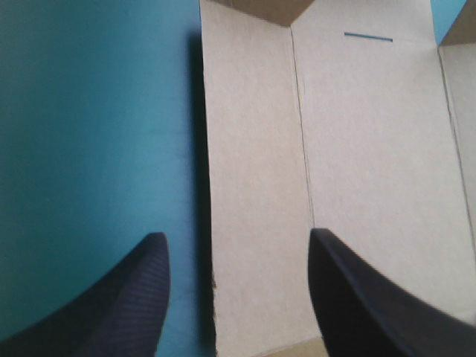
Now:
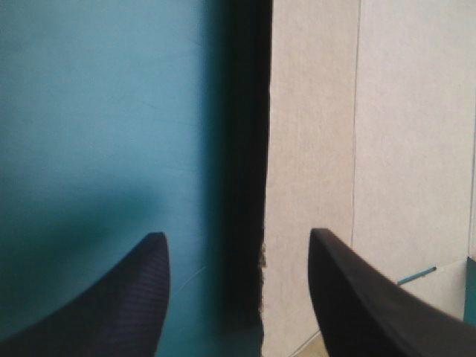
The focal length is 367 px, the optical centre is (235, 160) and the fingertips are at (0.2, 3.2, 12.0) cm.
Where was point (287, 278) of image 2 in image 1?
[238, 298]
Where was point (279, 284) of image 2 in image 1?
[230, 301]
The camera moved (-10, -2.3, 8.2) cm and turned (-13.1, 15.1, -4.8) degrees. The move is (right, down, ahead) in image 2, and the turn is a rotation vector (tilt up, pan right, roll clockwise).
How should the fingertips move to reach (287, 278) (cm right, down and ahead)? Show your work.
Same point in image 1: (238, 298)
Lens distortion: small
Without the rotation = (238, 298) rotated by (13.1, -15.1, 4.8) degrees = (134, 207)
Parallax in x = 134 - 287 = -153 px
Pixels from centre = 134 - 235 = -101 px
Depth = (focal length * move right - pixels from centre * move ahead) / parallax = (367 * (-10) - (-101) * 8.2) / (-153) = (-3670 - (-828.2)) / (-153) = -2841.8 / (-153) = 18.6 cm
Right of the camera = (x - centre x) * depth / focal length = (287 - 235) * 18.6 / 367 = 2.6 cm
Down from the camera = (y - centre y) * depth / focal length = (278 - 160) * 18.6 / 367 = 6.0 cm
From the fingertips = (right, down, depth) - fingertips = (2.6, 6.0, 18.6) - (0.2, 3.2, 12.0) = (2.4, 2.8, 6.6) cm
Between the fingers? no
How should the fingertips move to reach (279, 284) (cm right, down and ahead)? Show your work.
Same point in image 1: (230, 301)
Lens distortion: small
Without the rotation = (230, 301) rotated by (13.1, -15.1, 4.8) degrees = (125, 210)
Parallax in x = 125 - 279 = -154 px
Pixels from centre = 125 - 235 = -110 px
Depth = (focal length * move right - pixels from centre * move ahead) / parallax = (367 * (-10) - (-110) * 8.2) / (-154) = (-3670 - (-902)) / (-154) = -2768 / (-154) = 18.0 cm
Right of the camera = (x - centre x) * depth / focal length = (279 - 235) * 18.0 / 367 = 2.2 cm
Down from the camera = (y - centre y) * depth / focal length = (284 - 160) * 18.0 / 367 = 6.1 cm
From the fingertips = (right, down, depth) - fingertips = (2.2, 6.1, 18.0) - (0.2, 3.2, 12.0) = (2.0, 2.9, 6.0) cm
Between the fingers? no
